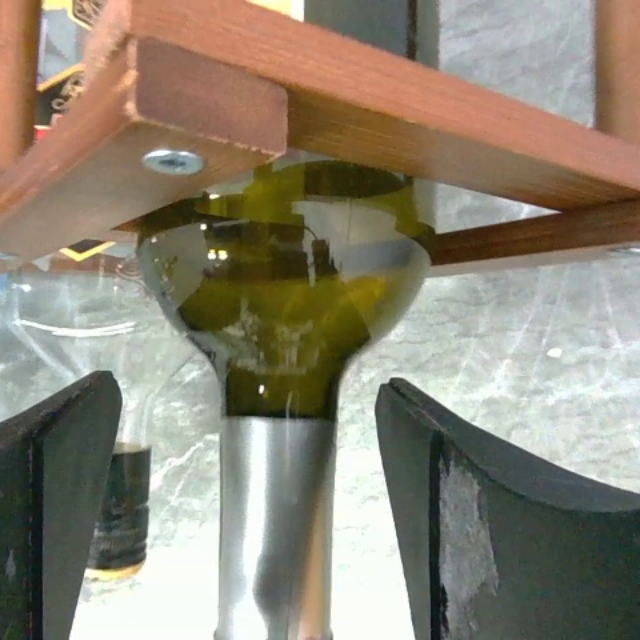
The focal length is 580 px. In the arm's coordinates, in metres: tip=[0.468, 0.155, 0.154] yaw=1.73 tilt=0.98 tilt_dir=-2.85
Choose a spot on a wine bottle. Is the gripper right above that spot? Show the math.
Wine bottle: pixel (283, 300)
Spot straight below the gripper: (248, 389)
Error right in the picture ≈ 0.015 m
Error up in the picture ≈ 0.019 m
Picture right, in the arm's axes = (cos(yaw), sin(yaw)) = (cos(1.73), sin(1.73)) = (-0.159, 0.987)
Picture up, in the arm's axes = (-sin(yaw), cos(yaw)) = (-0.987, -0.159)
Move = error right * picture right + error up * picture up = 0.015 * (-0.159, 0.987) + 0.019 * (-0.987, -0.159) = (-0.021, 0.012) m
Goal = tip + move = (0.468, 0.155) + (-0.021, 0.012) = (0.447, 0.167) m
Distance to move = sqrt((-0.021)^2 + 0.012^2) = 0.024 m
Lined up (within 0.02 m)? 0.024 >= 0.02, so no
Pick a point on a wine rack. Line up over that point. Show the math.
Wine rack: pixel (442, 140)
Spot straight below the gripper: (248, 389)
Error right in the picture ≈ 0.045 m
Error up in the picture ≈ 0.039 m
Picture right, in the arm's axes = (cos(yaw), sin(yaw)) = (cos(1.73), sin(1.73)) = (-0.159, 0.987)
Picture up, in the arm's axes = (-sin(yaw), cos(yaw)) = (-0.987, -0.159)
Move = error right * picture right + error up * picture up = 0.045 * (-0.159, 0.987) + 0.039 * (-0.987, -0.159) = (-0.046, 0.038) m
Goal = tip + move = (0.468, 0.155) + (-0.046, 0.038) = (0.422, 0.193) m
Distance to move = sqrt((-0.046)^2 + 0.038^2) = 0.060 m
Already lined up (within 0.02 m)? 0.060 >= 0.02, so no
